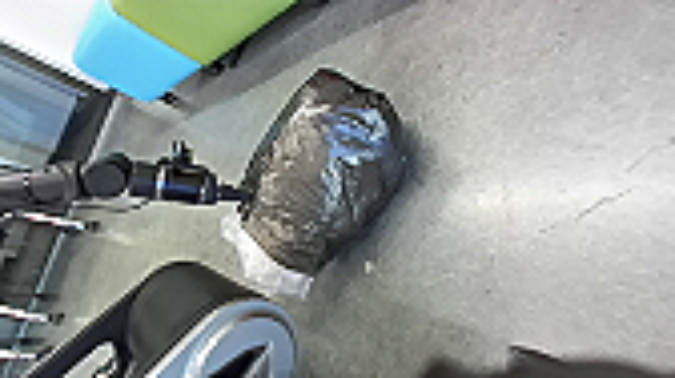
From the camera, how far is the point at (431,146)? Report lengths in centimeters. 64.8cm
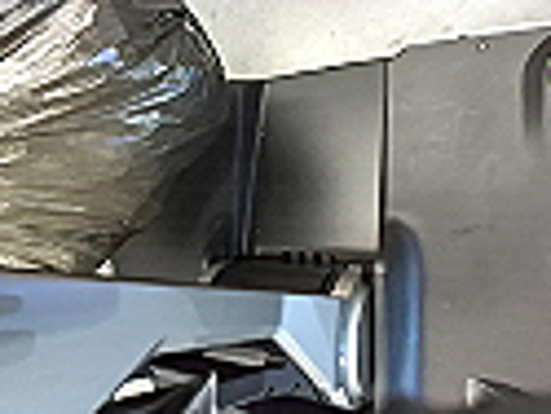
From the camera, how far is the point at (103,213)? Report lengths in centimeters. 35.5cm
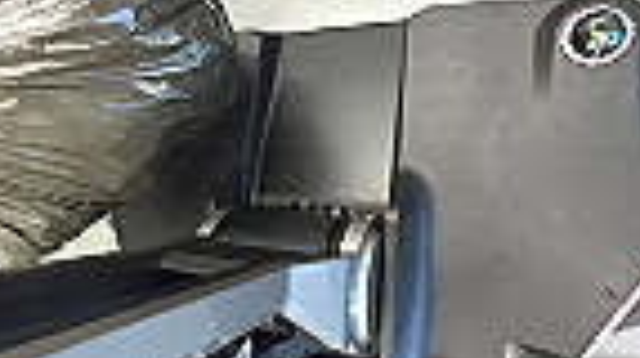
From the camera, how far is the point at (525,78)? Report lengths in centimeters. 38.7cm
